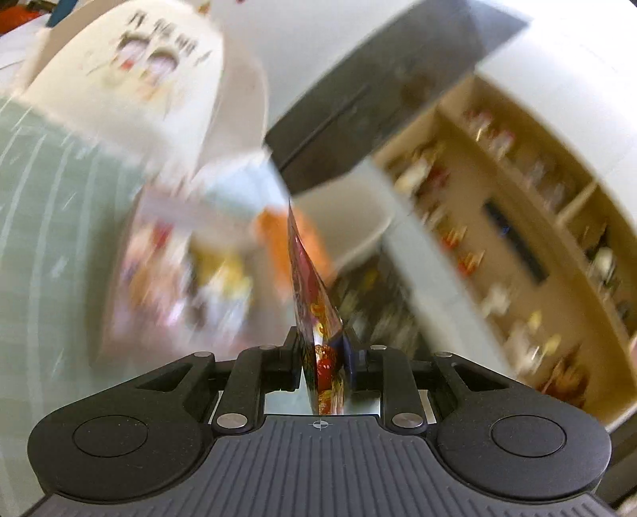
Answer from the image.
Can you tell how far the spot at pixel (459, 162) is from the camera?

1.4 m

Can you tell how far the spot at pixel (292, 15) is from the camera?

1.4 m

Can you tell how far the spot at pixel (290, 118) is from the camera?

2.0 m

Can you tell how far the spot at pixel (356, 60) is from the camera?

1.7 m

